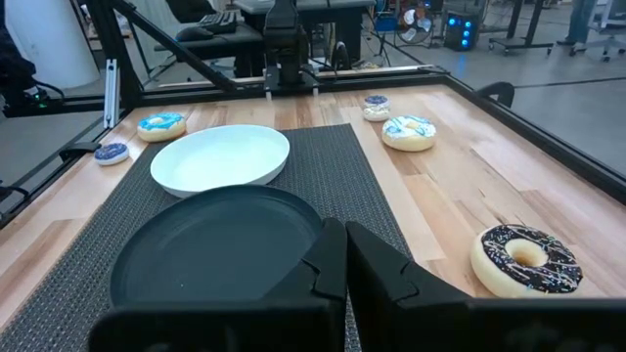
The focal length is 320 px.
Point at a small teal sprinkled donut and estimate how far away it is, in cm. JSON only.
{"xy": [161, 126], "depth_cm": 55.0}
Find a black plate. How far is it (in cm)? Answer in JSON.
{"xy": [216, 249], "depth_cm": 31.8}
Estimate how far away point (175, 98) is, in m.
0.722
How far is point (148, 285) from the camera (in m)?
0.282
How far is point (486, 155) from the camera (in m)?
0.461
